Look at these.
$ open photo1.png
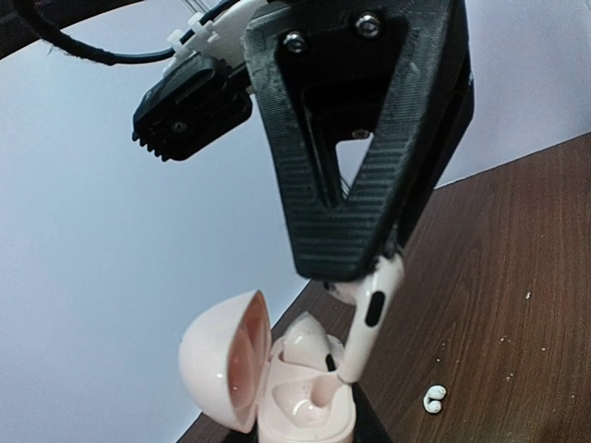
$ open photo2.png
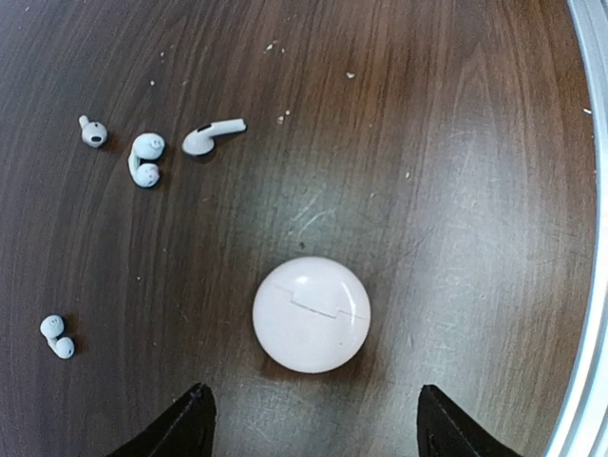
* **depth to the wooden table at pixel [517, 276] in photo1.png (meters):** 0.309
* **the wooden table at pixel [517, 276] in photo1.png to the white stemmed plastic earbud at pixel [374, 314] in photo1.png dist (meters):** 0.348
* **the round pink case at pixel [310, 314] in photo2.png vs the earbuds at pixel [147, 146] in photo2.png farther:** earbuds
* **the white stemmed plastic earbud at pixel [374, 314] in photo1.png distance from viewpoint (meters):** 0.061
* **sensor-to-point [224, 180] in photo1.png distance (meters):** 0.719
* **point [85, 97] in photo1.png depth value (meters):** 0.556
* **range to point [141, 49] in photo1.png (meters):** 0.639
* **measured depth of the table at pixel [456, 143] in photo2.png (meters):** 0.144
